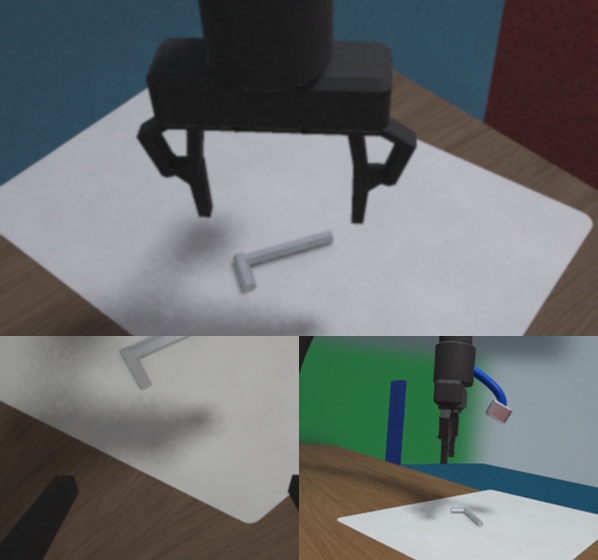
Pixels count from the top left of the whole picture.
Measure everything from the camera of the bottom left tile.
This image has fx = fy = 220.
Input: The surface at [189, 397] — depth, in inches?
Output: 6.4 in
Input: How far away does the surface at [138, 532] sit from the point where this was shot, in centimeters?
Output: 26.0 cm
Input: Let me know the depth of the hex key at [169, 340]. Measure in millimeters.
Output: 132 mm
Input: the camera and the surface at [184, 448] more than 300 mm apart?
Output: nope
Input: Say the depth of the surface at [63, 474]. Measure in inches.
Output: 8.8 in
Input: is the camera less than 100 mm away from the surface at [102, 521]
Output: nope
